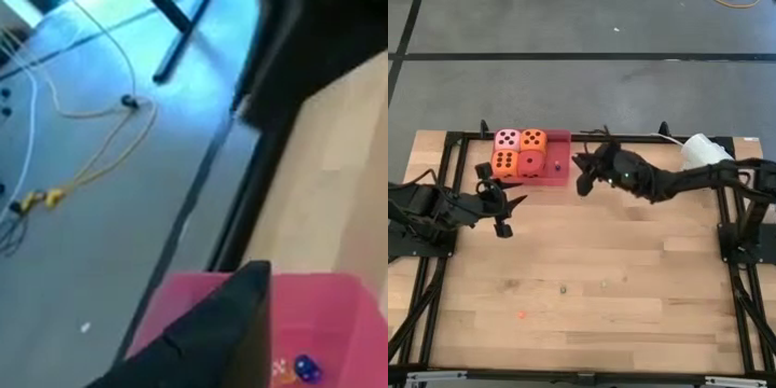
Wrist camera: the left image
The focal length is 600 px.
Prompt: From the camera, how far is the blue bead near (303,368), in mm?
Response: I'd say 402 millimeters.

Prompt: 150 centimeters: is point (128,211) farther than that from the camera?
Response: Yes.

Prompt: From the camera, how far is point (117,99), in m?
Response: Around 3.465 meters.

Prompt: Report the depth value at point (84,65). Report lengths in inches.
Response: Approximately 165.7 inches.

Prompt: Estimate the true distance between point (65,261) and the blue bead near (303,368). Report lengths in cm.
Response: Roughly 236.8 centimeters in a straight line.

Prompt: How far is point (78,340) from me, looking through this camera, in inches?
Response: Around 88.8 inches.

